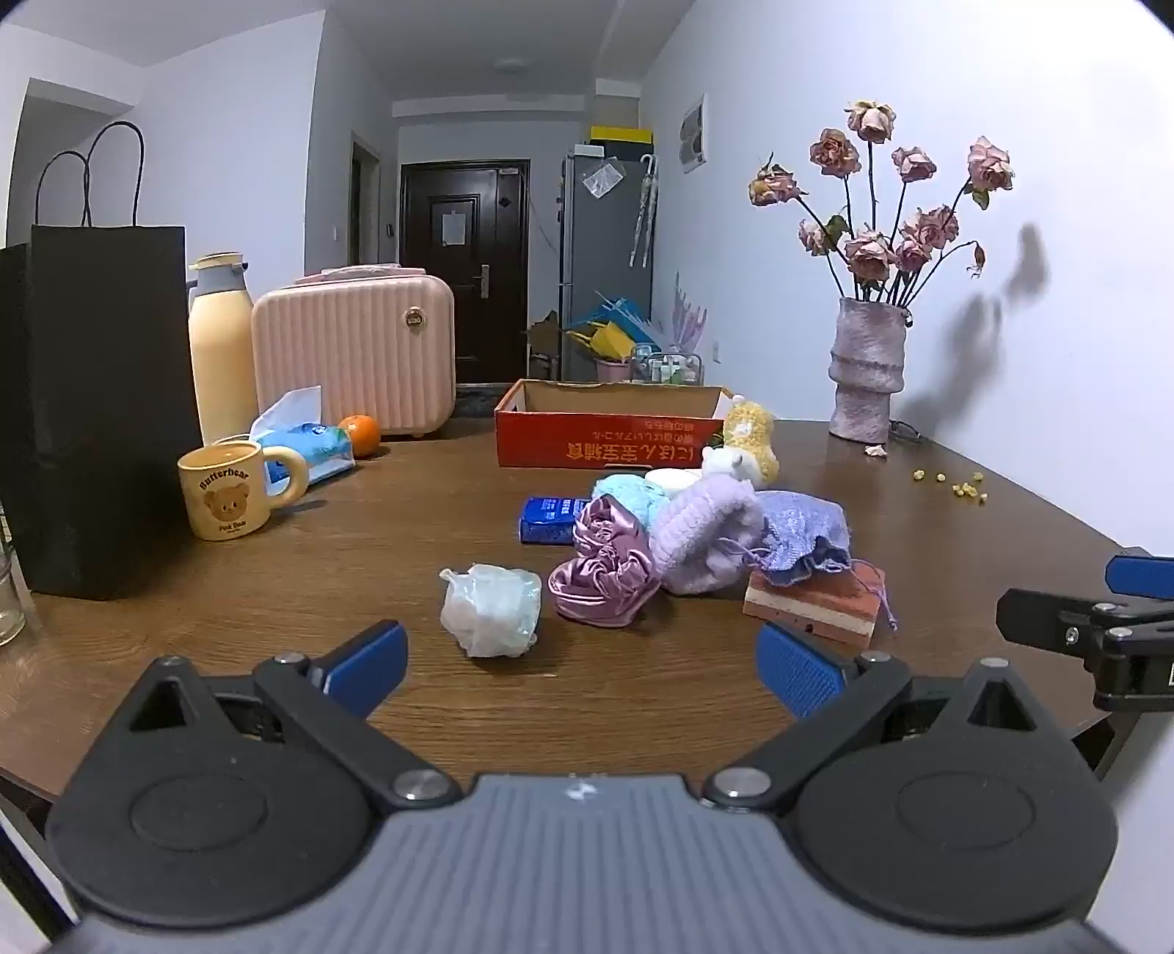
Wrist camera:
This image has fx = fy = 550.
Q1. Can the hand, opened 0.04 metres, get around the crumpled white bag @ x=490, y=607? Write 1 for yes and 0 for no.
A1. 0

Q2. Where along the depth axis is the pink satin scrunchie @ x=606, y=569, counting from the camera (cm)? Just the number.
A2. 36.6

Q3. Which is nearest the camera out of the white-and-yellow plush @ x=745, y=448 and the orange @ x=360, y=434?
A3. white-and-yellow plush

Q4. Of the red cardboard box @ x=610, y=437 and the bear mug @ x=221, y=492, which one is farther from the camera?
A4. red cardboard box

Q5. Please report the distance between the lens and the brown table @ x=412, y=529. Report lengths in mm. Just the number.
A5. 509

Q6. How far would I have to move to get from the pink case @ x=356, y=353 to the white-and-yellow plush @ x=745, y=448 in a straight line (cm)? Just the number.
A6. 53.9

